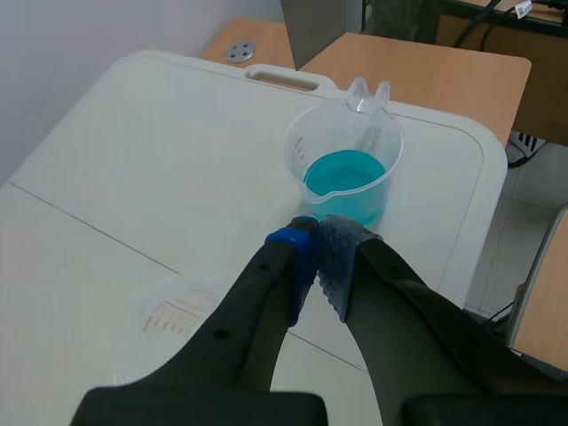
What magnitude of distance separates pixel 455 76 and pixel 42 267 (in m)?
0.753

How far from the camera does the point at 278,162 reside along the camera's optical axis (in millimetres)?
376

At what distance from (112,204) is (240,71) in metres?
0.234

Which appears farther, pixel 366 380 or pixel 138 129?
pixel 138 129

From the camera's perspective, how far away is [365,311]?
3.96 inches

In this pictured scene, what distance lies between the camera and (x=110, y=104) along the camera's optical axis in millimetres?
481

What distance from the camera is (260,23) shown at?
0.886 metres

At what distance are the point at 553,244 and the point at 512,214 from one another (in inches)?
32.70

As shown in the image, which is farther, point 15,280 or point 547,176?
point 547,176

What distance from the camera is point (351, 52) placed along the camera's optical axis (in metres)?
0.775

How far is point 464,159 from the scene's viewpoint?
331mm

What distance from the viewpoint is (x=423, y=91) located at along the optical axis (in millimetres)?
684

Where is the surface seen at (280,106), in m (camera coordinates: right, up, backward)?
(-0.008, 0.134, -0.414)

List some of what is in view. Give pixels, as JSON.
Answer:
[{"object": "blue beaker", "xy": [345, 174]}]

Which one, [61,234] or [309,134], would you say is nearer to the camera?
[309,134]

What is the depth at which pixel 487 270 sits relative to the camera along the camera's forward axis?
3.753 ft

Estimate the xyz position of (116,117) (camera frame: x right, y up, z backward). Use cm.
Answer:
(-22.8, 13.8, -46.5)

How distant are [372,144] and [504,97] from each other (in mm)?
488
